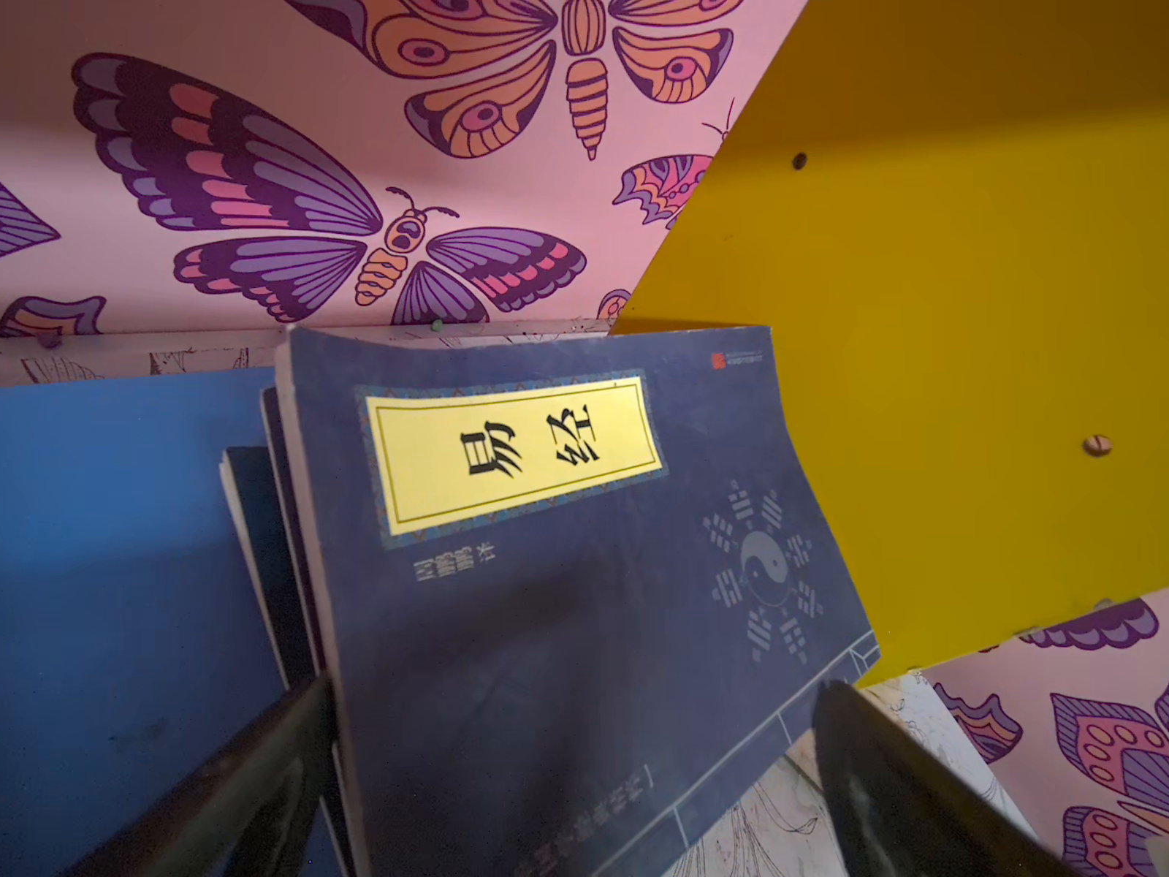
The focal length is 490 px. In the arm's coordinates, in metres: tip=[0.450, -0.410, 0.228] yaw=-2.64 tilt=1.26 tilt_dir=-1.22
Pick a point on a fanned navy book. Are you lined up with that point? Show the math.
Fanned navy book: at (592, 616)
Going straight down, the gripper lands at: (522, 744)
Offset right in the picture ≈ 0.015 m
Offset up in the picture ≈ 0.028 m
Picture right, in the arm's axes = (cos(yaw), sin(yaw)) = (cos(-2.64), sin(-2.64)) = (-0.877, -0.481)
Picture up, in the arm's axes = (-sin(yaw), cos(yaw)) = (0.481, -0.877)
Move = offset right × picture right + offset up × picture up = 0.015 × (-0.877, -0.481) + 0.028 × (0.481, -0.877) = (0.000, -0.032) m
Goal = tip + move = (0.450, -0.410) + (0.000, -0.032) = (0.450, -0.442) m
Distance to move = √(0.000² + (-0.032)²) = 0.032 m
Lined up (within 0.02 m)? 0.032 ≥ 0.02, so no
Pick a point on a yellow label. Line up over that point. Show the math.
Yellow label: at (470, 454)
Going straight down, the gripper lands at: (522, 744)
Offset right in the picture ≈ -0.025 m
Offset up in the picture ≈ 0.056 m
Picture right, in the arm's axes = (cos(yaw), sin(yaw)) = (cos(-2.64), sin(-2.64)) = (-0.877, -0.481)
Picture up, in the arm's axes = (-sin(yaw), cos(yaw)) = (0.481, -0.877)
Move = offset right × picture right + offset up × picture up = -0.025 × (-0.877, -0.481) + 0.056 × (0.481, -0.877) = (0.049, -0.037) m
Goal = tip + move = (0.450, -0.410) + (0.049, -0.037) = (0.499, -0.447) m
Distance to move = √(0.049² + (-0.037)²) = 0.061 m
Lined up before the move (within 0.02 m)? 0.061 ≥ 0.02, so no
